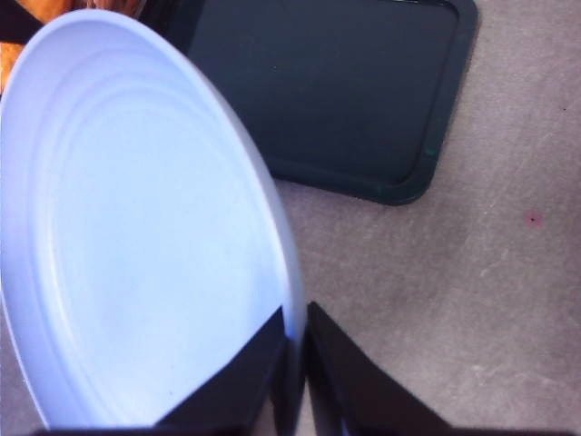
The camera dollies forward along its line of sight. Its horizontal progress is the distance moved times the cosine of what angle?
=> 70°
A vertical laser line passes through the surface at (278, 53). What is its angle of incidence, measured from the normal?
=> 1°
